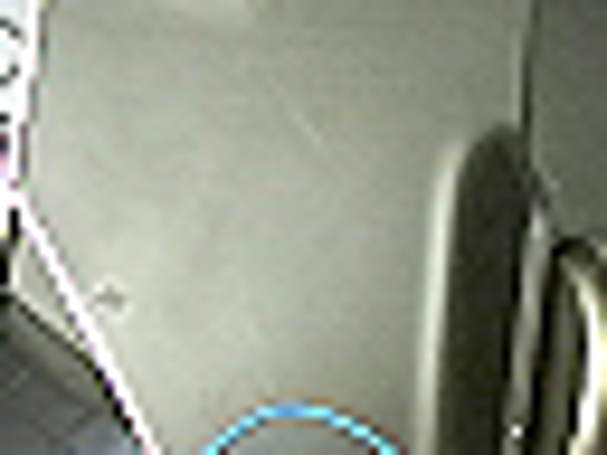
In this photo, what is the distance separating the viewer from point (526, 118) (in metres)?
0.433

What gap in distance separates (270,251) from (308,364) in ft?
0.178

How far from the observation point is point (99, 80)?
407mm

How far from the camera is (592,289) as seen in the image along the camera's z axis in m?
0.337

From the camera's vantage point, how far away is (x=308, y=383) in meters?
0.385

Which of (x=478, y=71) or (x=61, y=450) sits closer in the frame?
(x=478, y=71)

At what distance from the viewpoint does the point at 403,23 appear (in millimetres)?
430

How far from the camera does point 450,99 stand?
1.384ft

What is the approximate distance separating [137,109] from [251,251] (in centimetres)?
7.9

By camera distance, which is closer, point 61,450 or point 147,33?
point 147,33

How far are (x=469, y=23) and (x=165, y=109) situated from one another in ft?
0.502

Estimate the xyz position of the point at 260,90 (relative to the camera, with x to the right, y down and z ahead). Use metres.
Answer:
(-0.018, -0.063, 0.416)

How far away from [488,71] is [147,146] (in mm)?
166

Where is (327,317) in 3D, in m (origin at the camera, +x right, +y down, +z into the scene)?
(0.011, 0.041, 0.392)

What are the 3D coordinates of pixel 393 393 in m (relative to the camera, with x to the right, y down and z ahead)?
(0.041, 0.076, 0.385)

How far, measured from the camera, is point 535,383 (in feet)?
1.186

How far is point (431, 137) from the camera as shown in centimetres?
41.6

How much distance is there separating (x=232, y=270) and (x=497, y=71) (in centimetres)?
16.5

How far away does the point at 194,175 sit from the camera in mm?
403

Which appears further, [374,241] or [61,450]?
[61,450]
